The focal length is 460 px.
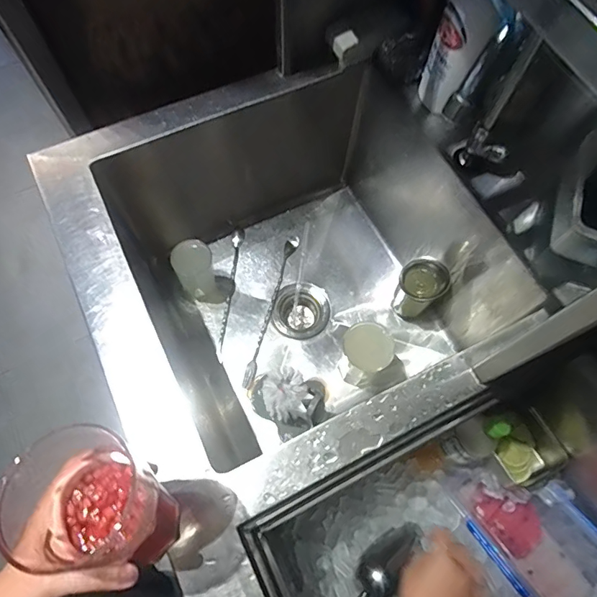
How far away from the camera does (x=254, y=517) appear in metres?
0.468

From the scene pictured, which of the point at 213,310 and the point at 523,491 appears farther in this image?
the point at 213,310

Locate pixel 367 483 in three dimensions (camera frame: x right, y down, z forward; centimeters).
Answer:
(11.7, 31.5, 77.5)

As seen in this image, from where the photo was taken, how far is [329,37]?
0.664m

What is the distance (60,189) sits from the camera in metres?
0.607

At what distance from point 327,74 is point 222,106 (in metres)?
0.169

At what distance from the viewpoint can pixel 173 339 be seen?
2.850 ft

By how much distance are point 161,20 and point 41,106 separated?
1436 mm

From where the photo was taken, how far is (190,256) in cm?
78.4

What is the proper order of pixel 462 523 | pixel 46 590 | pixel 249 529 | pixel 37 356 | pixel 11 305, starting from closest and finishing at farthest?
pixel 46 590
pixel 249 529
pixel 462 523
pixel 37 356
pixel 11 305

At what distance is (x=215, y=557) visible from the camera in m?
0.447

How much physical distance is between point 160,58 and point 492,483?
0.872 meters

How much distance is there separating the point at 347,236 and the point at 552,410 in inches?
18.71

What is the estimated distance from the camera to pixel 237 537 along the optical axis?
1.491ft

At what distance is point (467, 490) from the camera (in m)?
0.805

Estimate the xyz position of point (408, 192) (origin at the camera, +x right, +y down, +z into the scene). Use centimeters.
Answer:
(23.0, -22.2, 95.4)

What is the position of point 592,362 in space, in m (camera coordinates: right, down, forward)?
(0.386, 0.085, 0.598)

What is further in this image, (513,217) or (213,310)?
(213,310)

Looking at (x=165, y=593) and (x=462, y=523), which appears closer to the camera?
(x=165, y=593)

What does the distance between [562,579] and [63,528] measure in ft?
2.498

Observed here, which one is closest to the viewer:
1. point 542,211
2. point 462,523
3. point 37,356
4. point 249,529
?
point 249,529

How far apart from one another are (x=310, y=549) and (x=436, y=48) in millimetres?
772

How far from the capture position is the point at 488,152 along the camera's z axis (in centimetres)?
59.4
